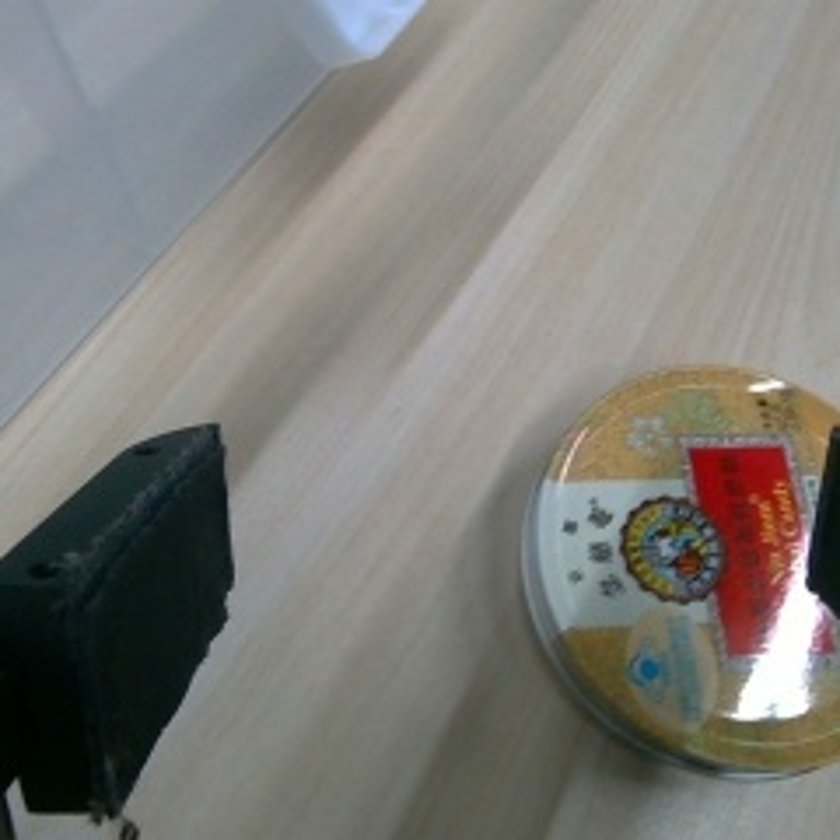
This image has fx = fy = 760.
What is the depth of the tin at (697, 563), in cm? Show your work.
Physical size ≈ 6.8 cm
Endpoints: (657, 371), (742, 776)
Size in pixels = √((742 − 657)² + (776 − 371)²) = 414 px
Distance from the camera = focal length × physical size / size in pixels = 760 × 6.8 / 414 = 12.5 cm
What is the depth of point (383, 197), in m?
0.185
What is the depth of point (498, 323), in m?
0.173
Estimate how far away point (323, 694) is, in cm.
13.8
